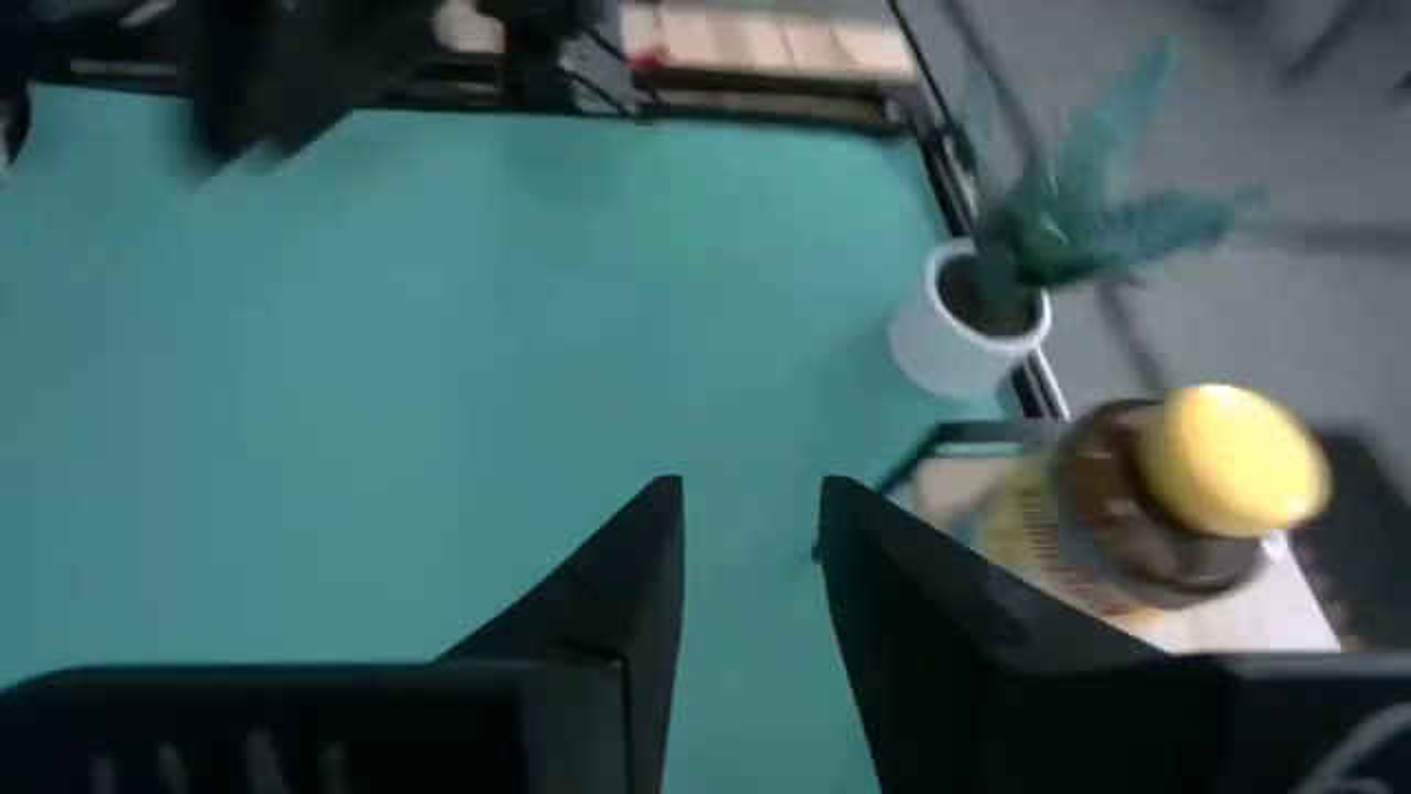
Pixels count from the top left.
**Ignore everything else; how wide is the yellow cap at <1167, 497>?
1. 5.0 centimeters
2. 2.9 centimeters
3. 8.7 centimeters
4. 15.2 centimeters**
1

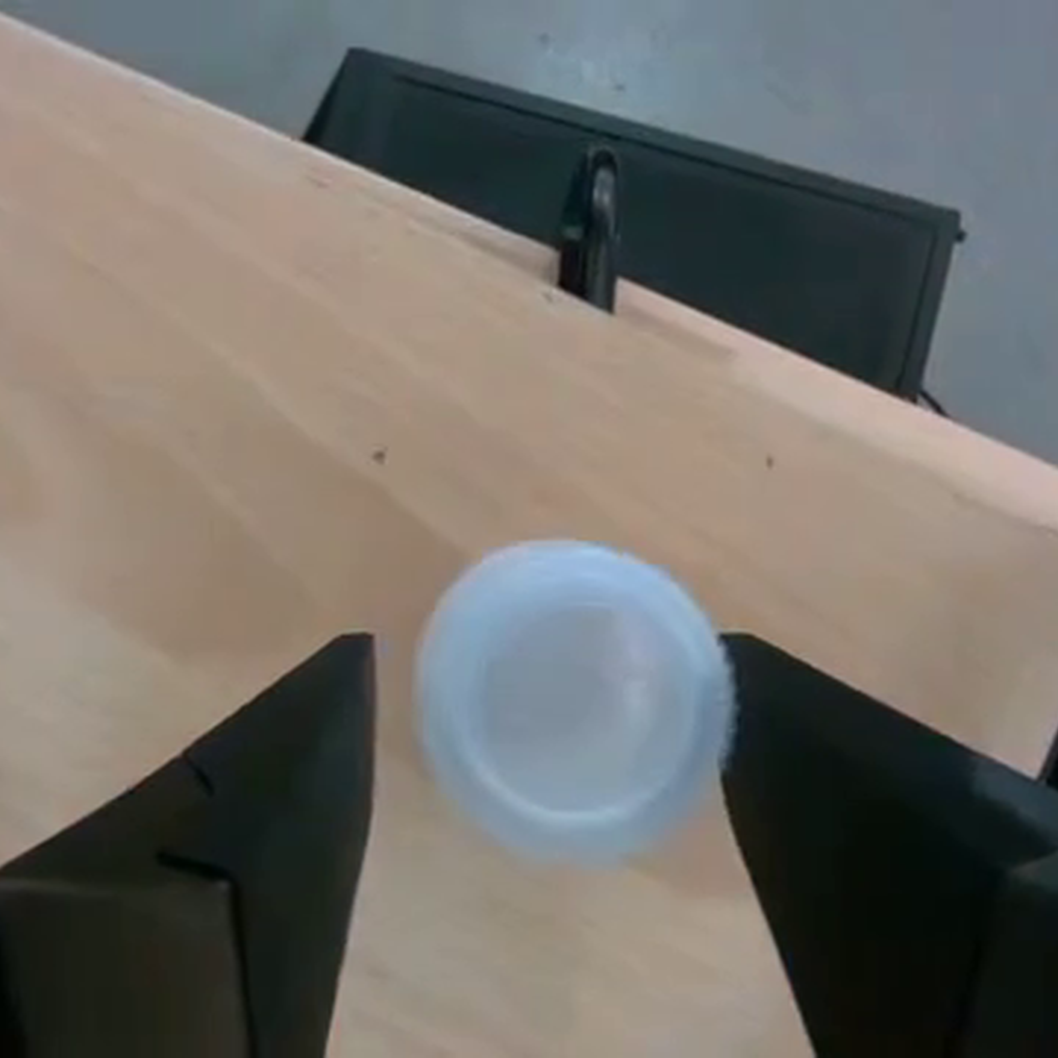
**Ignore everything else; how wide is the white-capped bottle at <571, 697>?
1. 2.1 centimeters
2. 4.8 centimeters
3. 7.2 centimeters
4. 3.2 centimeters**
4

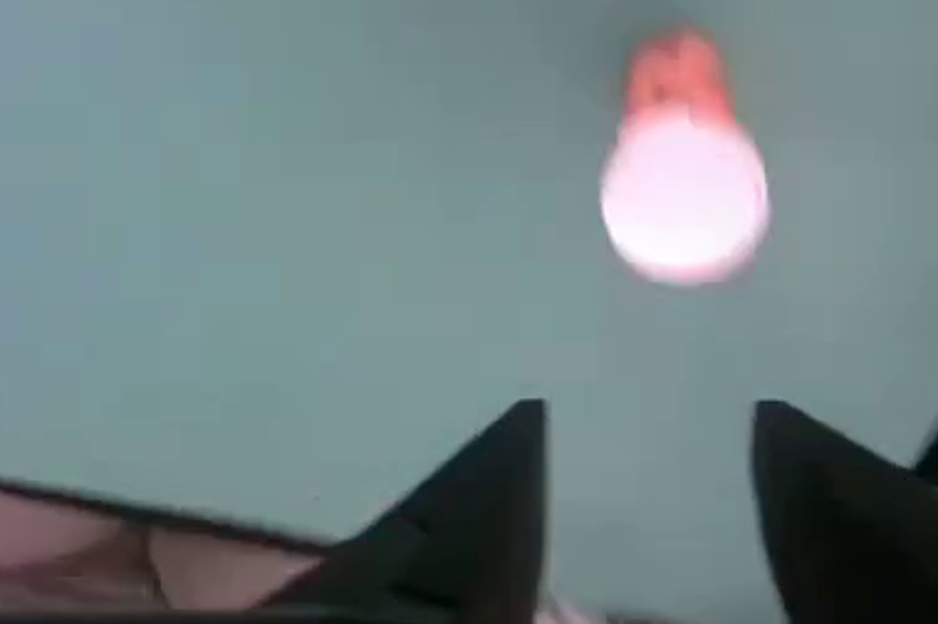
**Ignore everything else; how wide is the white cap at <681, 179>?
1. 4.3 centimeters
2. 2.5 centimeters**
2

